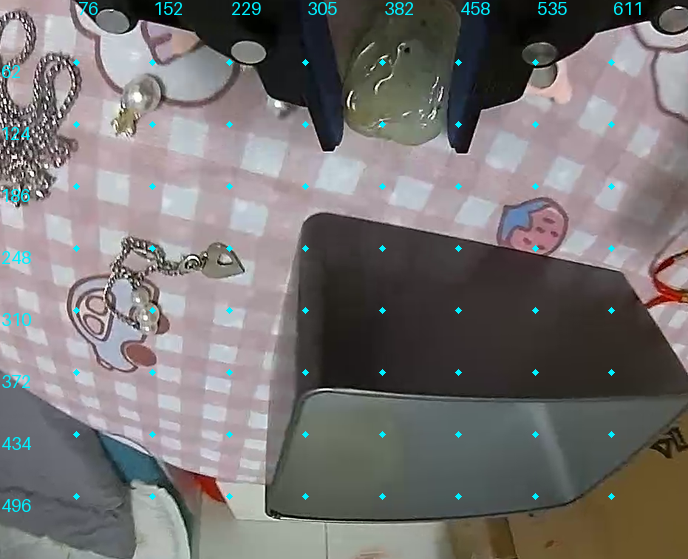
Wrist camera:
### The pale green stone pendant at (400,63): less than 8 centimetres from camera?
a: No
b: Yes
a

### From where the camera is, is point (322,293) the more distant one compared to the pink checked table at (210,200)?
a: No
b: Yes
a

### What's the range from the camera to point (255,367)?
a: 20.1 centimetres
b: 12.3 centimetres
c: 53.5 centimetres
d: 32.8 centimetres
a

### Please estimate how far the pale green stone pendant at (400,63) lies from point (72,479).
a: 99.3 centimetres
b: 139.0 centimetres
a

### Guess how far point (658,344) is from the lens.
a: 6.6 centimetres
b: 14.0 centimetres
b

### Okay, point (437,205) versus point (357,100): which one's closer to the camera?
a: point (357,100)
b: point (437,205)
a

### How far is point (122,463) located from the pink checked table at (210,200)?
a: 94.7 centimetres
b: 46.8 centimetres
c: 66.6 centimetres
a

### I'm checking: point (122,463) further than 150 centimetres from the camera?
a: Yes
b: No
b

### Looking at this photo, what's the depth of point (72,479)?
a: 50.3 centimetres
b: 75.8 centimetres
b

